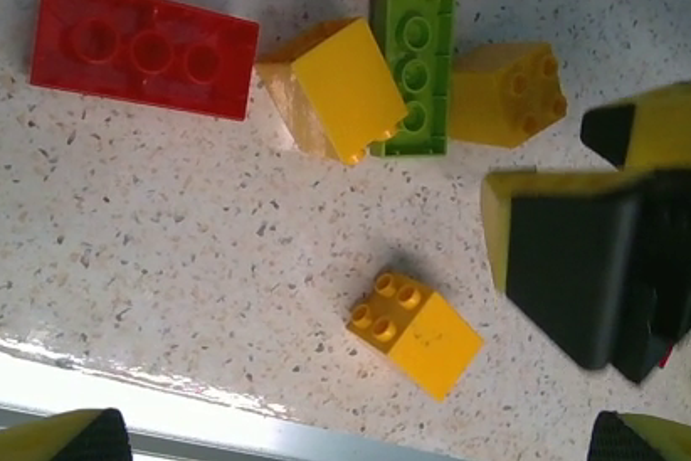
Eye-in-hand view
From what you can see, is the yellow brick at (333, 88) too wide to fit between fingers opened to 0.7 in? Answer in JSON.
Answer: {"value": true}
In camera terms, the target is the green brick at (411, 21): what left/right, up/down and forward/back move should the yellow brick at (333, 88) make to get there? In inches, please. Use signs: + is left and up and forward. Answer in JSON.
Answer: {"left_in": -1.1, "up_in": 1.2, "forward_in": 1.3}
